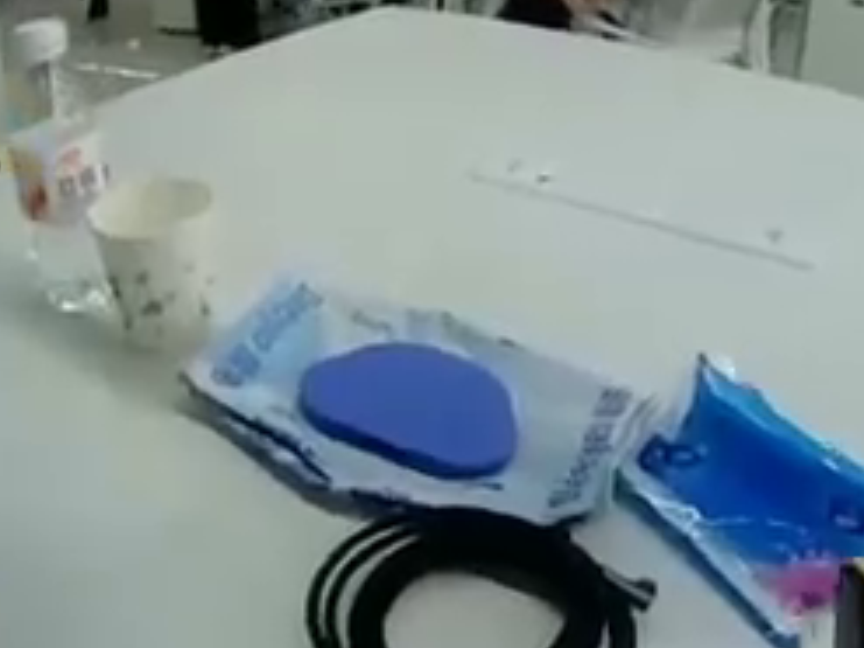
### Pick the paper cup as your reference: is the blue disc to the left or to the right in the frame?
right

### In the image, to move the paper cup to the blue disc, is the direction down or up?
down

### If the robot picked up the blue tissue pack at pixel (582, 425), which horizontal direction would it need to carry it to reach the paper cup?
left

### The paper cup doesn't move. Which direction in the frame, up or down, does the blue tissue pack have to travel to reach it?
up

